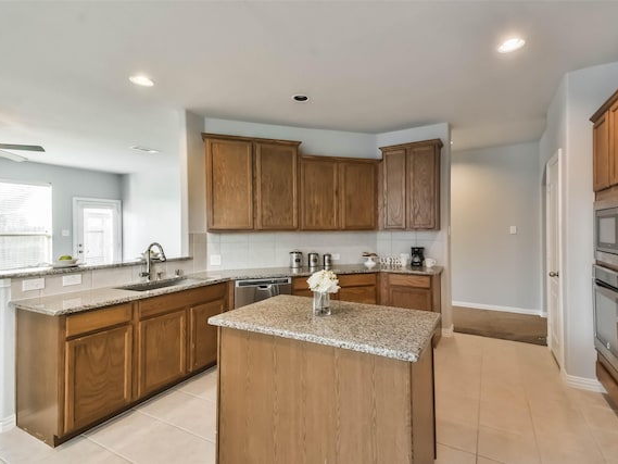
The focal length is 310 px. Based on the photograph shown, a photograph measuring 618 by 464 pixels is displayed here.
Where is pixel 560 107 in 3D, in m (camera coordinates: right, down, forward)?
(2.30, -1.14, 2.75)

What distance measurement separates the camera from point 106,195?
7290mm

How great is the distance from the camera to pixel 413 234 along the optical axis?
13.6ft

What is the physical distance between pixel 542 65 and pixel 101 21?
323cm

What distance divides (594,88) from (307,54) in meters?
2.37

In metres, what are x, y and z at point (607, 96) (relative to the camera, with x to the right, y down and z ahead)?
(2.44, -1.11, 2.45)

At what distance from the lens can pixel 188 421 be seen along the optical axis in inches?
91.6

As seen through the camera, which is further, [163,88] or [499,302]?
[499,302]

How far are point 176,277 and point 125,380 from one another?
1.10m

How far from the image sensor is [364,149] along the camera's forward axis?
173 inches

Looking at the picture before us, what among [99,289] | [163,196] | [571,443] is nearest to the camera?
[571,443]

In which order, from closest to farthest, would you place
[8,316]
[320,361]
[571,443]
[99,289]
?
1. [320,361]
2. [571,443]
3. [8,316]
4. [99,289]

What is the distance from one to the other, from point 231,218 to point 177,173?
402 cm

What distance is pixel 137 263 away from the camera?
3066mm

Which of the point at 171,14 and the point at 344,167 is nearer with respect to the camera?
the point at 171,14

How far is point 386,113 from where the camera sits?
3587 mm

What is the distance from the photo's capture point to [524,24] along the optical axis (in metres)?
1.97

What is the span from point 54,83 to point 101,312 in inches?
86.1

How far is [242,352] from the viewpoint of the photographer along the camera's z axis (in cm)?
168

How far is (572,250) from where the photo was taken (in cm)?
255

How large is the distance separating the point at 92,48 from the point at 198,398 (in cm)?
280

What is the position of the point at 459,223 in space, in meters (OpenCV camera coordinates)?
(2.61, -0.15, 5.27)

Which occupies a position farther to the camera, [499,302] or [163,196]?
[163,196]
